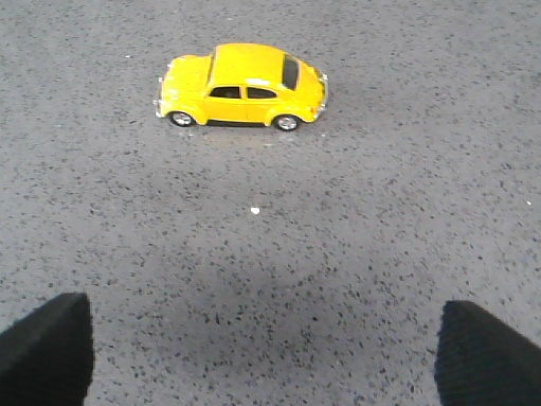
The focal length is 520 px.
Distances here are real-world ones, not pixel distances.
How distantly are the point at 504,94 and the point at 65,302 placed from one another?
1.036 feet

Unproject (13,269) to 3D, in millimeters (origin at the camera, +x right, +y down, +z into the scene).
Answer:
(-148, 38, 301)

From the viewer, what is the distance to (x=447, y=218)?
297mm

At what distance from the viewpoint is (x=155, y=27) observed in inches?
15.67

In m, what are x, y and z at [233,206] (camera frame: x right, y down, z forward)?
(-0.022, 0.002, 0.312)

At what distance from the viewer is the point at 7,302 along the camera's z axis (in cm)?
29.1

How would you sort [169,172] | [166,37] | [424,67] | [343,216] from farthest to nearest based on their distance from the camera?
1. [166,37]
2. [424,67]
3. [169,172]
4. [343,216]

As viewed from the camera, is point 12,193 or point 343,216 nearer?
point 343,216

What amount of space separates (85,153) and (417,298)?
0.736ft

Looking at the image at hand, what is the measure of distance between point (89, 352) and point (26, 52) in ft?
1.129

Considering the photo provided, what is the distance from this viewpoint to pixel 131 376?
0.265 metres

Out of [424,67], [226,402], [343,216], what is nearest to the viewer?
[226,402]

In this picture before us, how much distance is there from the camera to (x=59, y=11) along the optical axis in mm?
415

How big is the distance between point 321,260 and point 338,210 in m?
0.033

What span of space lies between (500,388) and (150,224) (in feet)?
0.804

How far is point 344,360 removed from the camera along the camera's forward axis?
0.261 m

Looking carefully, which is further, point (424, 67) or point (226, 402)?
point (424, 67)

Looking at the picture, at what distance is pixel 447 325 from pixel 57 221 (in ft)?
0.860

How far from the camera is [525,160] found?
0.313m

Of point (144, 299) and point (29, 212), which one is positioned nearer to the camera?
point (144, 299)

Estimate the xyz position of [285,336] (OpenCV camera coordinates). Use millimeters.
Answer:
(8, 69, 270)

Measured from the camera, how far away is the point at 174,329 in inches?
10.87

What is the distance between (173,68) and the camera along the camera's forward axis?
0.343 metres
